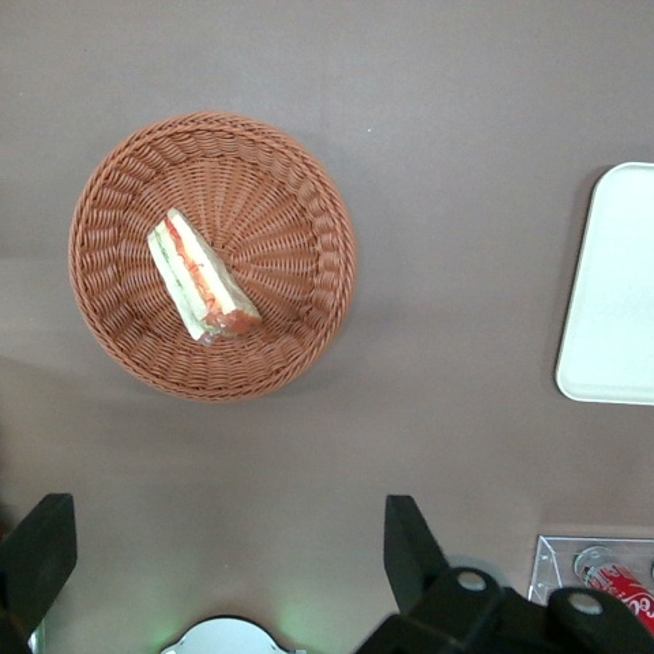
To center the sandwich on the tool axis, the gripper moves 5 centimetres left and 5 centimetres up.
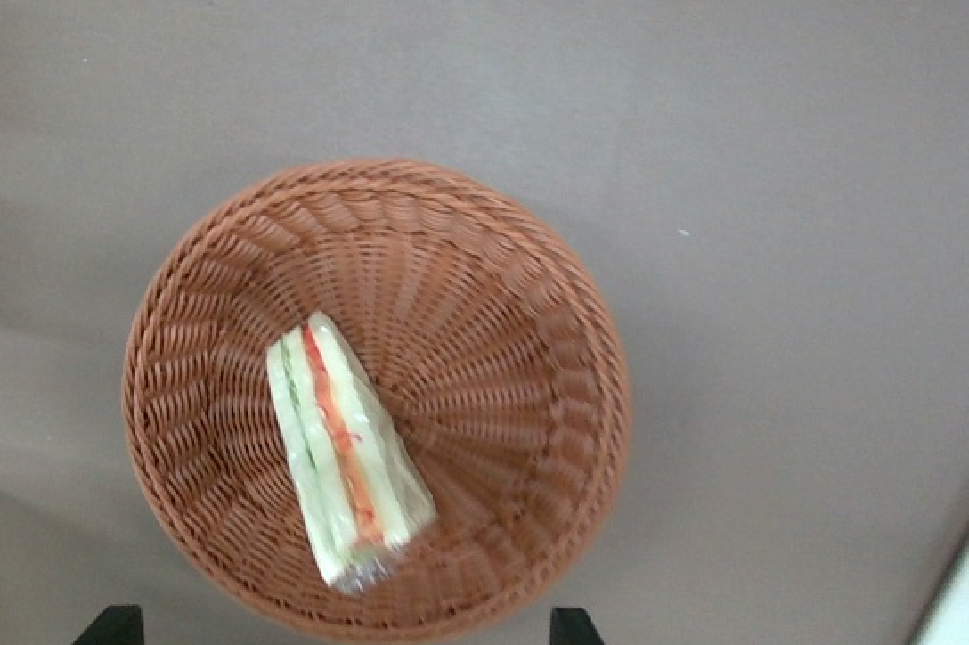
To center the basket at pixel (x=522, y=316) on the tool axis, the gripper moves 9 centimetres right and 6 centimetres up.
